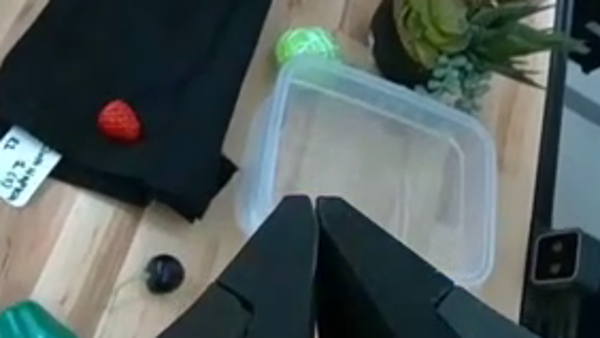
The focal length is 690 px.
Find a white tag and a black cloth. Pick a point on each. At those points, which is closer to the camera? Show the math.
White tag: pixel (13, 171), depth ≈ 43.0 cm
Black cloth: pixel (141, 35), depth ≈ 49.5 cm
Comparison: 43.0 < 49.5
Closer to the camera: white tag
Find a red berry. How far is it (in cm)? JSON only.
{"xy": [118, 120], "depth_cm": 45.2}
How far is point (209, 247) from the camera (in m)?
0.471
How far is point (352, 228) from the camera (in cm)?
9.2
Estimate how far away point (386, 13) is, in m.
0.544
